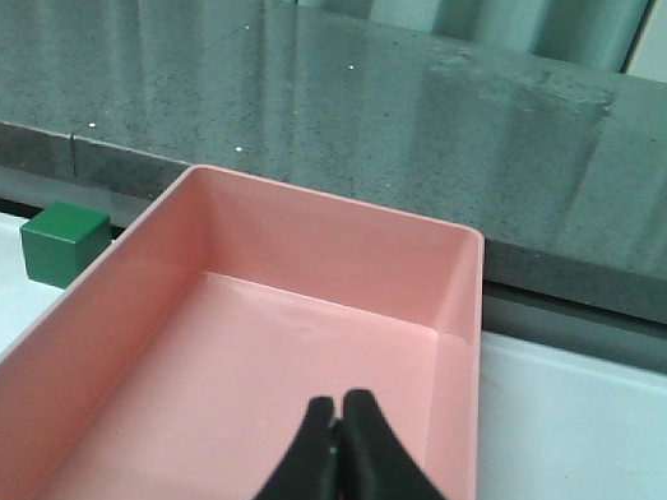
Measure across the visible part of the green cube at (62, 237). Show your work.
True span ≈ 7.2 cm
Edge pixels: (27, 273), (90, 210)
Span in the image = √((90 − 27)² + (273 − 210)²) = 89 px
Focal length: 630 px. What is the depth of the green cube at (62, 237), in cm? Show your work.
Depth = focal length × true span / span in the image = 630 × 7.2 / 89 = 51.0 cm
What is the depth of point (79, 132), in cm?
53.5
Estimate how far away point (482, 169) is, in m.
0.620
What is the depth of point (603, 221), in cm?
56.8
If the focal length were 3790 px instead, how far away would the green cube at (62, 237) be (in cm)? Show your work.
Depth = focal length × true span / span in the image = 3790 × 7.2 / 89 = 306.6 cm
